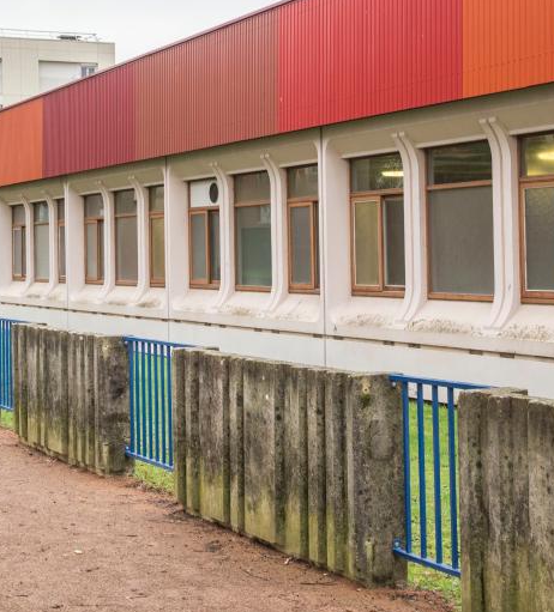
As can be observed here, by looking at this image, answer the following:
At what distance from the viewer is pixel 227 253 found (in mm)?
21578

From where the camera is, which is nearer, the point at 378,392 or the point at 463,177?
the point at 378,392

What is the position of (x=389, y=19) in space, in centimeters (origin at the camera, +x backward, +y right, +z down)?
(-1601, 151, -387)

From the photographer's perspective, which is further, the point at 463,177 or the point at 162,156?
the point at 162,156

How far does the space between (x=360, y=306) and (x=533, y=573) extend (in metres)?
12.3

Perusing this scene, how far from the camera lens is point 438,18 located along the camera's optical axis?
15.1 meters

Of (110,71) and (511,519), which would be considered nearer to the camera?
(511,519)

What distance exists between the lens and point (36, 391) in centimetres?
1215

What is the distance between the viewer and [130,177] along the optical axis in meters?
25.1

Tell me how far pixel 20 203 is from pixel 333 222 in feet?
55.0

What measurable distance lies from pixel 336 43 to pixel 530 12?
13.5 ft

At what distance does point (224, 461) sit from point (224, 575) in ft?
3.98

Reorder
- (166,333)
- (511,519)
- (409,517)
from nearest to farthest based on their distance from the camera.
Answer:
(511,519) < (409,517) < (166,333)

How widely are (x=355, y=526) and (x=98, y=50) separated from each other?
2920 inches

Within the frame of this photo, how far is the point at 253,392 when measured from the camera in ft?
26.1

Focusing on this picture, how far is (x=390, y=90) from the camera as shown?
1602 centimetres

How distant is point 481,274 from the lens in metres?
15.6

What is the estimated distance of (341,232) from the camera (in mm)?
18127

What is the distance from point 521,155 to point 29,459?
714cm

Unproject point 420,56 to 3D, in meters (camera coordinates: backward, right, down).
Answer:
(-15.41, 1.86, -3.24)

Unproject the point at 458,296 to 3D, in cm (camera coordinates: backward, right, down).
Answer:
(-1588, 242, -13)

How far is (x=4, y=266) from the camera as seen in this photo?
111 feet

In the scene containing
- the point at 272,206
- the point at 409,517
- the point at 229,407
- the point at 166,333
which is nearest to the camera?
the point at 409,517
